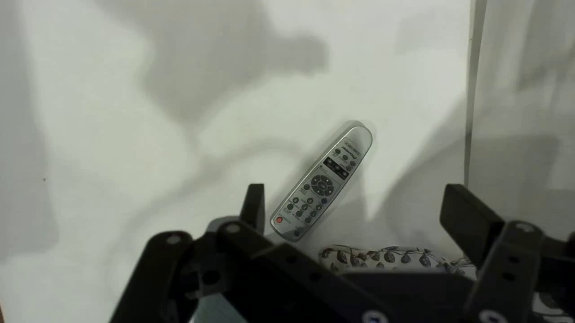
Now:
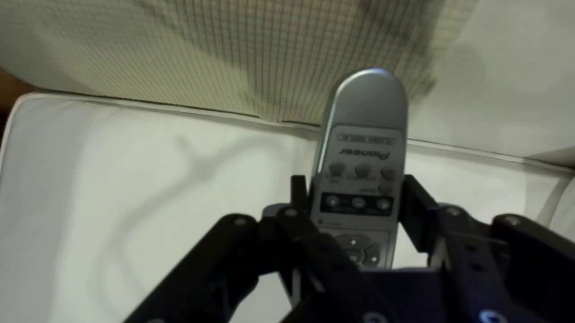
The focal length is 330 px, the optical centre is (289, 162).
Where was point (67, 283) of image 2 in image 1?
[56, 130]
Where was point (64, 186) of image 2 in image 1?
[14, 32]
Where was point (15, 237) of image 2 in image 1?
out of view
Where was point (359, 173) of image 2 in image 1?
moved
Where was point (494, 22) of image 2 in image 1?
out of view
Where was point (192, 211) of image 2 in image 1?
[160, 24]
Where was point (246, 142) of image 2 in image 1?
out of view
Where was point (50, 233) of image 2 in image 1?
[18, 84]
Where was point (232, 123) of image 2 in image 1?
out of view
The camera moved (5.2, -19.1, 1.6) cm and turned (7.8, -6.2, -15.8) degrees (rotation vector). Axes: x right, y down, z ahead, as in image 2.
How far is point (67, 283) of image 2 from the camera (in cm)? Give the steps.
Match in image 1: (56, 130)
Lens distortion: small
Corrected for the turn = (56, 130) rotated by (-7.8, 6.2, 15.8) degrees = (118, 122)
Parallax in y = 122 - 283 = -161 px
Pixels from centre = 122 - 162 = -40 px
Depth = (focal length × move down - pixels from centre × move ahead) / parallax = (330 × (-19.1) - (-40) × 1.6) / (-161) = (-6303 - (-64)) / (-161) = -6239 / (-161) = 38.8 cm
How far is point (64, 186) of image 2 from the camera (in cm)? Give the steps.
Match in image 1: (14, 32)
Lens distortion: small
Corrected for the turn = (14, 32) rotated by (-7.8, 6.2, 15.8) degrees = (115, 32)
Parallax in y = 32 - 186 = -154 px
Pixels from centre = 32 - 162 = -130 px
Depth = (focal length × move down - pixels from centre × move ahead) / parallax = (330 × (-19.1) - (-130) × 1.6) / (-154) = (-6303 - (-208)) / (-154) = -6095 / (-154) = 39.6 cm
